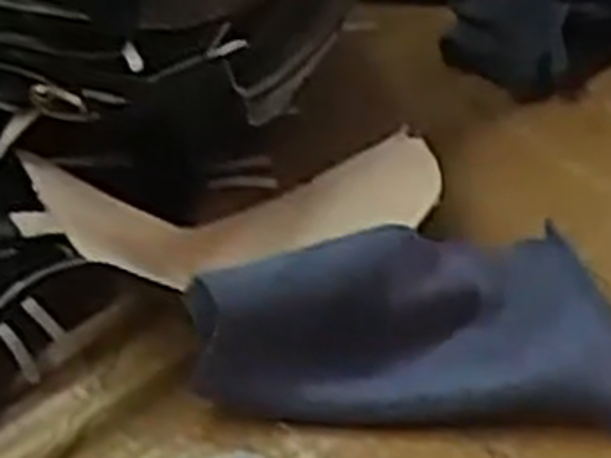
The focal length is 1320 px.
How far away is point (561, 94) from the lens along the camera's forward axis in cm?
54.8

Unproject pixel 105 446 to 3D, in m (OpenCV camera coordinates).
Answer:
(-0.064, 0.069, 0.420)

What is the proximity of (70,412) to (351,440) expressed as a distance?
0.093m

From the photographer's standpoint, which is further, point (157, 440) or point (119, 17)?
point (119, 17)

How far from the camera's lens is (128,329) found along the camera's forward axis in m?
0.450

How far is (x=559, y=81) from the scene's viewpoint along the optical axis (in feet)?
1.796

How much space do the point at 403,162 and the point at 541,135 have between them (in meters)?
0.083

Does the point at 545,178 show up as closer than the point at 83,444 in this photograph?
No

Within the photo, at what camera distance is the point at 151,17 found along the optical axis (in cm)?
49.4

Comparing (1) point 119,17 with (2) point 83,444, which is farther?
(1) point 119,17

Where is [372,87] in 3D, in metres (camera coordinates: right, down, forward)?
(0.028, -0.059, 0.549)

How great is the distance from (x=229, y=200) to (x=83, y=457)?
0.129m

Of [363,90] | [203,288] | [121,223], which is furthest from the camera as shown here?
[363,90]

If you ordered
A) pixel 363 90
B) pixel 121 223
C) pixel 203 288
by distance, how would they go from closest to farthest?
pixel 203 288 → pixel 121 223 → pixel 363 90

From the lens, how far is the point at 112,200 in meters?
0.467

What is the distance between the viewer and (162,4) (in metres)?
0.492

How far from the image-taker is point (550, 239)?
18.82 inches

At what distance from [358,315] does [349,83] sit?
155mm

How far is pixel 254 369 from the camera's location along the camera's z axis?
0.417 meters

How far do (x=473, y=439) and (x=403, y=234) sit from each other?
72 millimetres

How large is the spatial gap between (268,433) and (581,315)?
0.374 feet

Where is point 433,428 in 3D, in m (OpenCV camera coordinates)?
(0.041, 0.063, 0.419)

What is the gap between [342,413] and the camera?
1.377 feet
